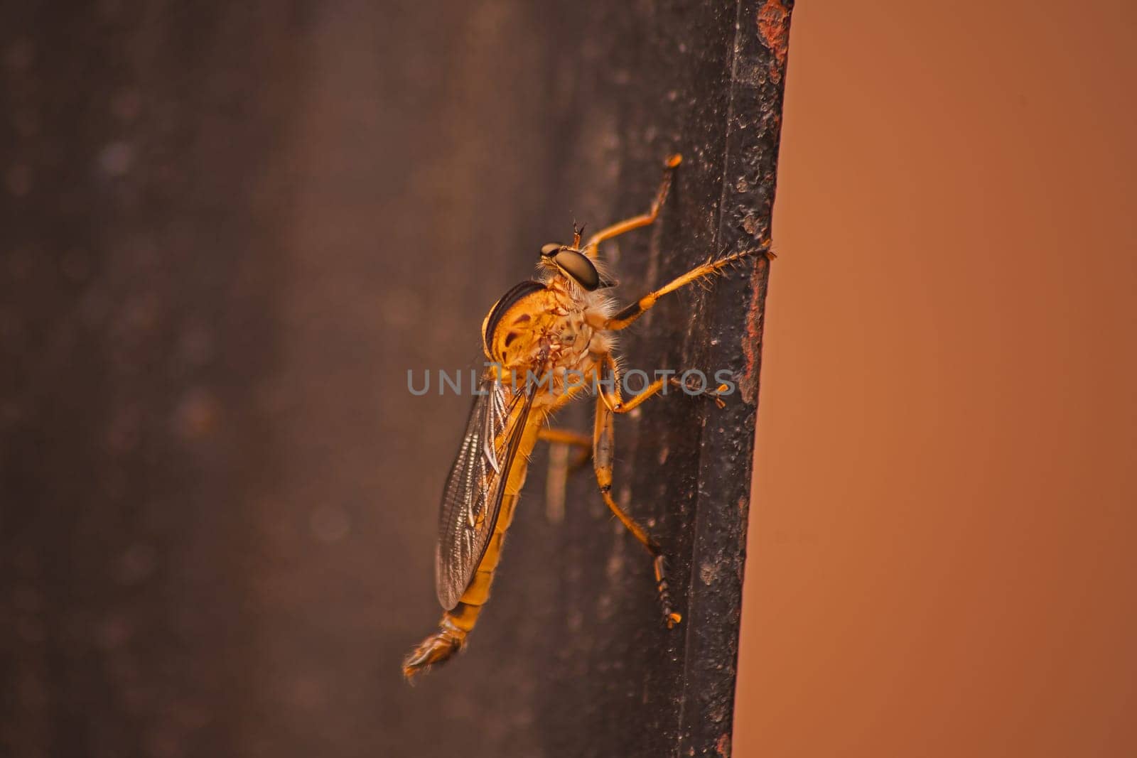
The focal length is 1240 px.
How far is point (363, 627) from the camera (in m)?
0.071
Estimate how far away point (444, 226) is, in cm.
6.8
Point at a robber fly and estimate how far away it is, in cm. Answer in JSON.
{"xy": [526, 409], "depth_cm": 5.3}
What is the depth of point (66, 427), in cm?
5.9
